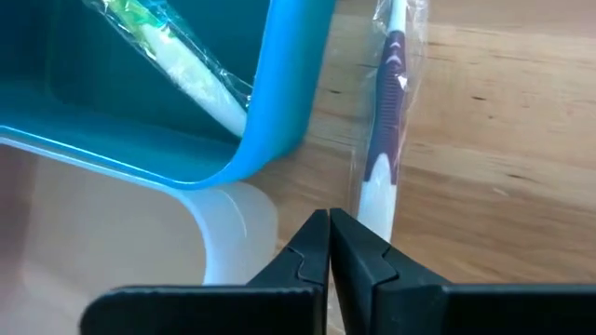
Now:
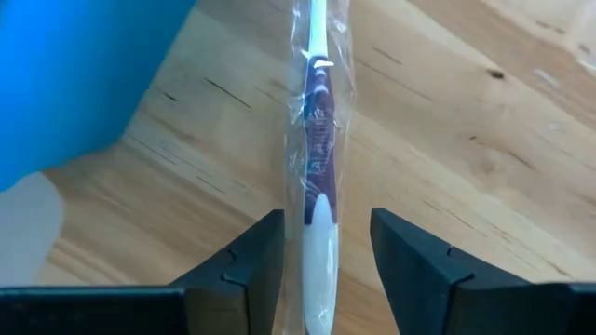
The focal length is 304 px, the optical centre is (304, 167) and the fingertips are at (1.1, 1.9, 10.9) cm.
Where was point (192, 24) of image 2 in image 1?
[336, 26]
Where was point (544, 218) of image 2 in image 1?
out of view
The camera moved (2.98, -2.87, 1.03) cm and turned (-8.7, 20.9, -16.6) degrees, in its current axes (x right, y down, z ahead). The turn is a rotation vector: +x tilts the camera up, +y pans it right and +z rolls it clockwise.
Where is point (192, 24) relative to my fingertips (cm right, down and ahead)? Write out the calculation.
In image 1: (336, 26)
Lens distortion: small
Corrected for the turn = (336, 26) rotated by (8.7, -20.9, 16.6) degrees = (273, -35)
Shift in x = 273 - 192 = 81 px
Pixels from centre = 273 - 304 = -31 px
Depth = (focal length · move right - pixels from centre · move ahead) / shift = (304 · 2.98 - (-31) · 1.03) / 81 = (905.92 - (-31.93)) / 81 = 937.85 / 81 = 11.6 cm
Right of the camera = (x - centre x) · depth / focal length = (192 - 304) · 11.6 / 304 = -4.3 cm
Down from the camera = (y - centre y) · depth / focal length = (24 - 167) · 11.6 / 304 = -5.5 cm
From the fingertips = (right, down, depth) - fingertips = (-4.3, -5.5, 11.6) - (1.1, 1.9, 10.9) = (-5.4, -7.4, 0.7) cm
Between the fingers? no
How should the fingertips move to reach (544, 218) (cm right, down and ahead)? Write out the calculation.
In image 1: out of view, so can't triangulate
Depth by eye ≈ 12.9 cm
Right of the camera = (x - centre x) · depth / focal length = (544 - 304) · 12.9 / 304 = 10.2 cm
Down from the camera = (y - centre y) · depth / focal length = (218 - 167) · 12.9 / 304 = 2.2 cm
From the fingertips = (right, down, depth) - fingertips = (10.2, 2.2, 12.9) - (1.1, 1.9, 10.9) = (9.1, 0.3, 2.0) cm
Between the fingers? no
